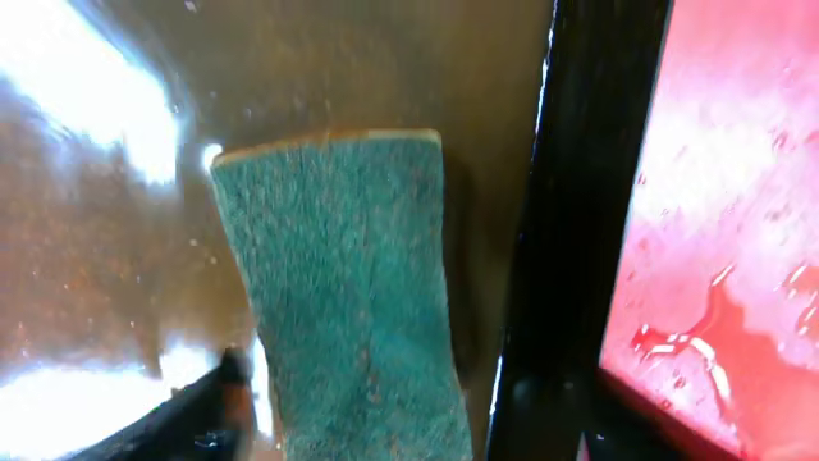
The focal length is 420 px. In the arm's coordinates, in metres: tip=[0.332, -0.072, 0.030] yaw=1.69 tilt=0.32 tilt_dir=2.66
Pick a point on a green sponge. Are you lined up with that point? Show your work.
Green sponge: at (330, 199)
Where the gripper would land: (398, 354)
Gap right in the image ≈ -0.015 m
Gap up in the image ≈ 0.040 m
Image right, in the arm's axes = (cos(yaw), sin(yaw)) = (cos(1.69), sin(1.69)) = (-0.119, 0.993)
Image up, in the arm's axes = (-sin(yaw), cos(yaw)) = (-0.993, -0.119)
Move = gap right · image right + gap up · image up = -0.015 · (-0.119, 0.993) + 0.040 · (-0.993, -0.119) = (-0.038, -0.020) m
Goal = tip + move = (0.332, -0.072) + (-0.038, -0.020) = (0.294, -0.092) m
Distance to move = √((-0.038)² + (-0.020)²) = 0.043 m
Lined up (within 0.02 m)? 0.043 ≥ 0.02, so no
